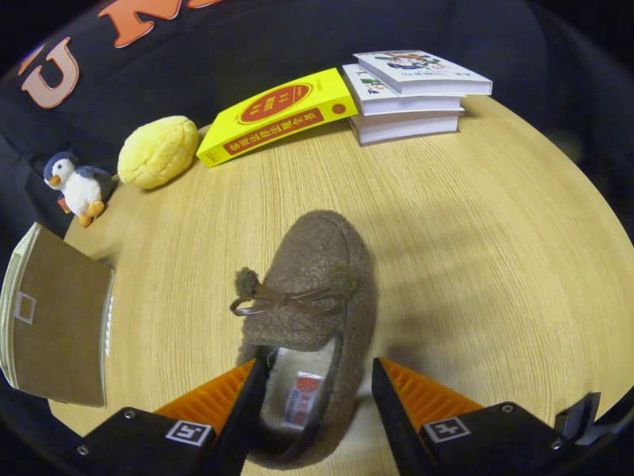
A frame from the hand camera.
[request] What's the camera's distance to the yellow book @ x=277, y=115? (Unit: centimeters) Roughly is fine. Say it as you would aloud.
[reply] thirty-five centimetres
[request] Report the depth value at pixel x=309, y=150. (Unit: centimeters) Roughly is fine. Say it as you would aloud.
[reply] thirty-six centimetres
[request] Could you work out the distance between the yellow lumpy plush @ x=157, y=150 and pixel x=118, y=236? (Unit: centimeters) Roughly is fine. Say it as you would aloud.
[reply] twenty centimetres
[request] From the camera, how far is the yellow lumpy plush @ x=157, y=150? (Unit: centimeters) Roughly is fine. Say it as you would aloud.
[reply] thirty-seven centimetres
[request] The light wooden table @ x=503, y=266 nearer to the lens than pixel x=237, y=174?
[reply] yes
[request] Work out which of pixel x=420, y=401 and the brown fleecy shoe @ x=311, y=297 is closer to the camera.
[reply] pixel x=420, y=401
